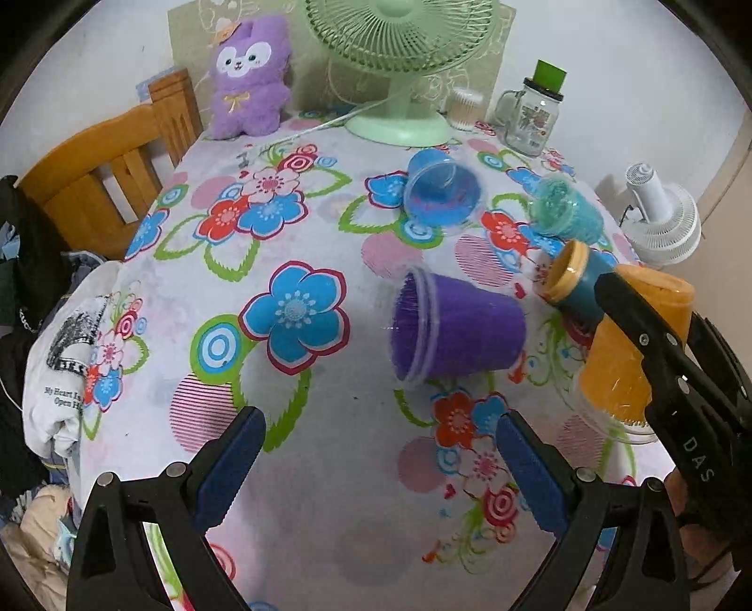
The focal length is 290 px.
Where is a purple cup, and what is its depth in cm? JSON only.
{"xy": [450, 327], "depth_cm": 14.3}
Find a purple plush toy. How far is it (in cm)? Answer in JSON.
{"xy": [233, 106], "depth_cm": 29.6}
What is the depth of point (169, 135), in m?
0.33
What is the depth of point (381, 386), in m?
0.19
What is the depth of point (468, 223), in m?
0.28
